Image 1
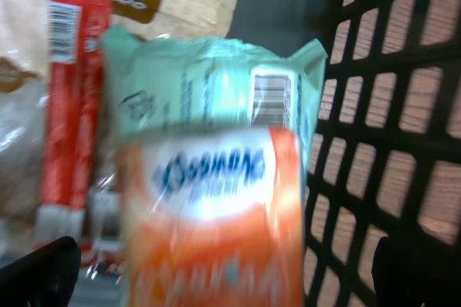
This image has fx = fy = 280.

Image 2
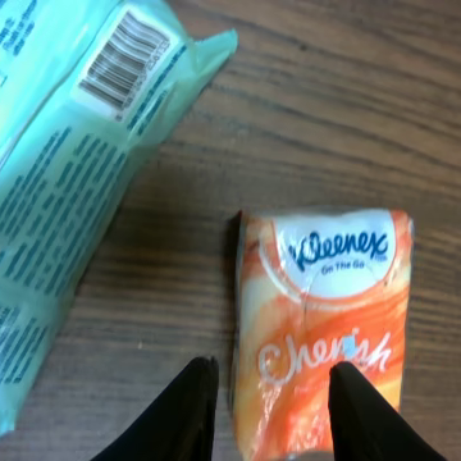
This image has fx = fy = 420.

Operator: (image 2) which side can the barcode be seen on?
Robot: left
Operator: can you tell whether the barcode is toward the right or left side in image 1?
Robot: left
